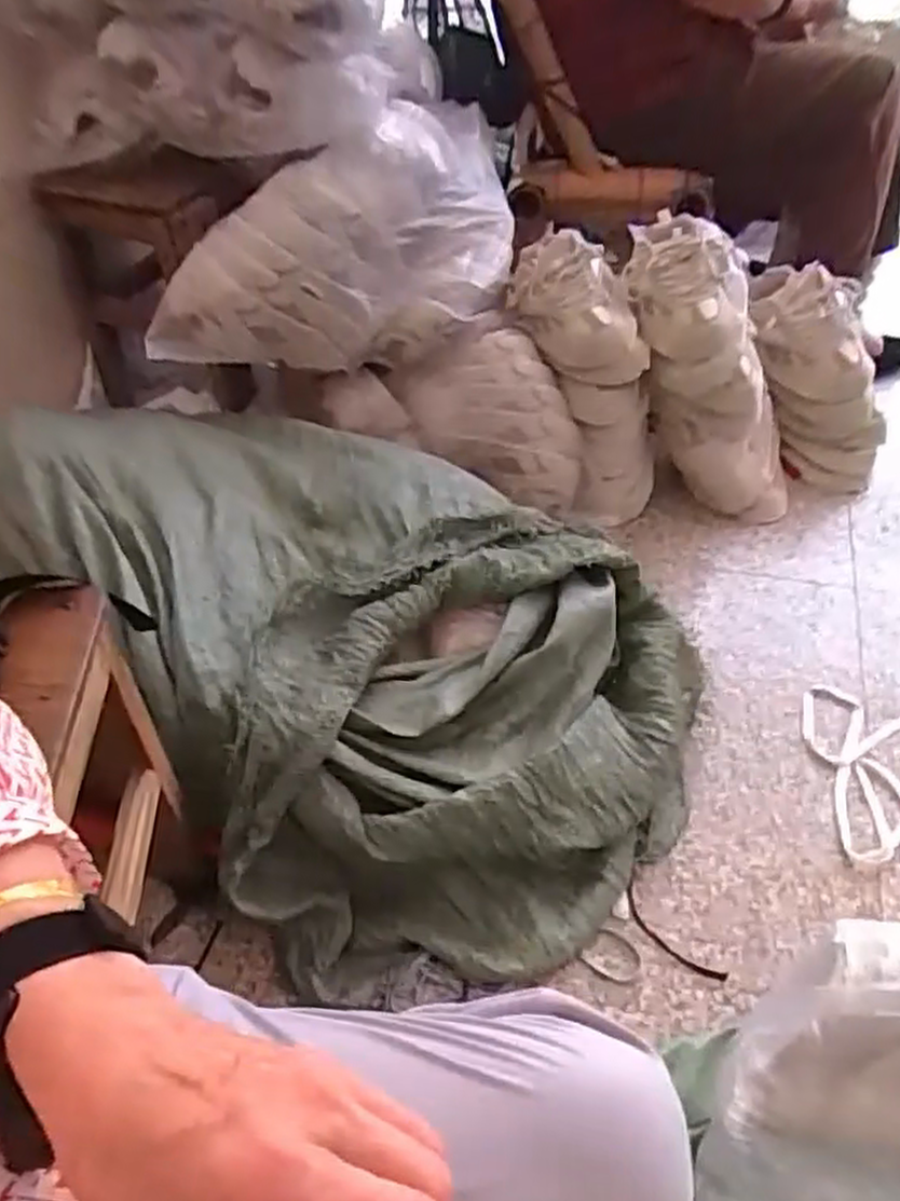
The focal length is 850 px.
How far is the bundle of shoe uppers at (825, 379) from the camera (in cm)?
129.8
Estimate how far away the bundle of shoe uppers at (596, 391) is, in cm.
116.5
